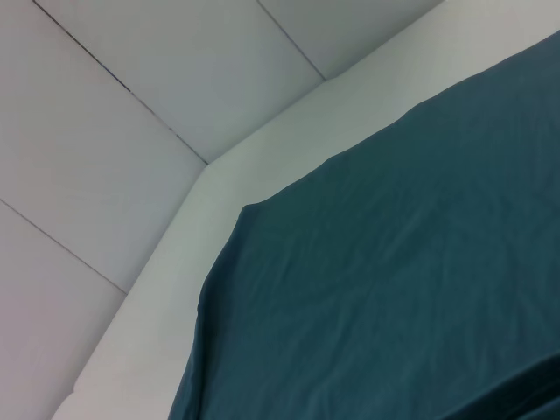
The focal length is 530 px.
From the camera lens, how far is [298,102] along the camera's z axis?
1040 millimetres

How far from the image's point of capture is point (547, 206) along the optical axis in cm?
37.3

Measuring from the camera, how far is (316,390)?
1.357ft

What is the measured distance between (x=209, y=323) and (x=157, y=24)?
0.633 metres

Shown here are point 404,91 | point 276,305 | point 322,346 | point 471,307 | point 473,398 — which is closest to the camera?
point 473,398

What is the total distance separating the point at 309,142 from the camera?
32.97 inches

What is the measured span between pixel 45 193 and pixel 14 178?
0.056 m

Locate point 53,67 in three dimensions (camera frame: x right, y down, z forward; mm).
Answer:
(-449, -281, 1041)

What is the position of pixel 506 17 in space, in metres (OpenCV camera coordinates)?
(0.260, -0.229, 0.631)

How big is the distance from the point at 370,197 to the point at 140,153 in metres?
0.708

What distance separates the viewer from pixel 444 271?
40.3 cm

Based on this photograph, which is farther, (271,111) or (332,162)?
(271,111)

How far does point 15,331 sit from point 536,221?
0.801m

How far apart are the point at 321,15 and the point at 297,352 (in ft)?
2.084

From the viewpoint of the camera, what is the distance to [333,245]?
55.4cm

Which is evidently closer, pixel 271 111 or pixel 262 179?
pixel 262 179

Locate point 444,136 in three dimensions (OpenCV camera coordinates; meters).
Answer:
(0.161, -0.078, 0.541)

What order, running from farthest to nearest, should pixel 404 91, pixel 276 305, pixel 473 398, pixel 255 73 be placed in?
pixel 255 73 > pixel 404 91 > pixel 276 305 > pixel 473 398

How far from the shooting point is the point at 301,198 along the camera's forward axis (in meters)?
0.701

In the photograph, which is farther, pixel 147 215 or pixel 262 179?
pixel 147 215

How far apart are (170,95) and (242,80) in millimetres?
181

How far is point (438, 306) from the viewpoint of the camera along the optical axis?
381 millimetres

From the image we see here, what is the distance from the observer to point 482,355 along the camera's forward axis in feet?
1.063
